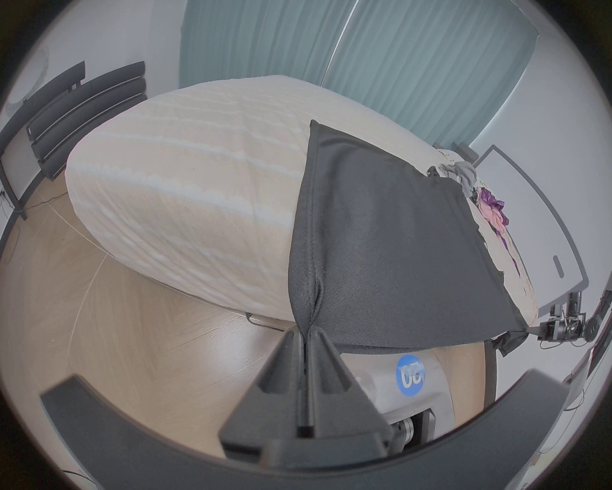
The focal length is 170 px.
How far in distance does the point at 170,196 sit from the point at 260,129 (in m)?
0.198

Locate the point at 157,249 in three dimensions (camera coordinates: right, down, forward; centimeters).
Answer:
(-23.3, 0.7, 20.8)

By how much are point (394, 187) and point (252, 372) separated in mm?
582

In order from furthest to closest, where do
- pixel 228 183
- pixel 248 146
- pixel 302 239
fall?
1. pixel 248 146
2. pixel 228 183
3. pixel 302 239

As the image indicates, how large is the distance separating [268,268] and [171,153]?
0.670 ft

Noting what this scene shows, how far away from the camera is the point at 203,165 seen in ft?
0.561

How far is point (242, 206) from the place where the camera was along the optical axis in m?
0.165

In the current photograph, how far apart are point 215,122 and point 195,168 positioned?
14.3cm

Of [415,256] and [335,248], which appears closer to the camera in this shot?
[335,248]

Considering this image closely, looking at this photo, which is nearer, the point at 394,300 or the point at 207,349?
the point at 394,300

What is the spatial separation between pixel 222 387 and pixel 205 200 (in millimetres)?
502

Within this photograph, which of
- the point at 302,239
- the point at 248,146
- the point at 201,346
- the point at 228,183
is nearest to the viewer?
the point at 302,239

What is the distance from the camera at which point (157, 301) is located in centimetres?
40.4

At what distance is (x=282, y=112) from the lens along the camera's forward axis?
336mm

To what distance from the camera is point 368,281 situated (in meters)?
0.155

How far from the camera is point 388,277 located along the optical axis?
0.165 meters

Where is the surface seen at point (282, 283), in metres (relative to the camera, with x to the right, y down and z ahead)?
(-0.031, 0.051, 0.222)

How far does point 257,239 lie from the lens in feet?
0.566

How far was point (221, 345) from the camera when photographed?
0.410m

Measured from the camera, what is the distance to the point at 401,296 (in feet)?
0.527

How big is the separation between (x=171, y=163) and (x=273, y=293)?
23.2cm

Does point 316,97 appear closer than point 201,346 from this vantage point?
No

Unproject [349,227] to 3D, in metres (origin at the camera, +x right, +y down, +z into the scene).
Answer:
(0.049, -0.020, 0.180)
